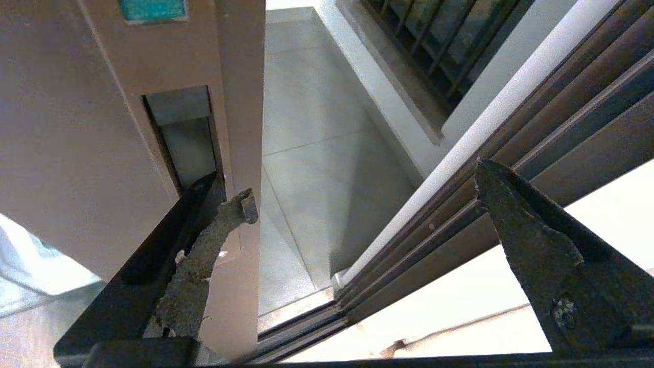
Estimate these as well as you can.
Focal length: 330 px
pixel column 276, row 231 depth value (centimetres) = 120.0
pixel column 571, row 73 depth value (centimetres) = 30.1
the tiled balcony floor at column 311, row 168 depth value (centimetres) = 134.1
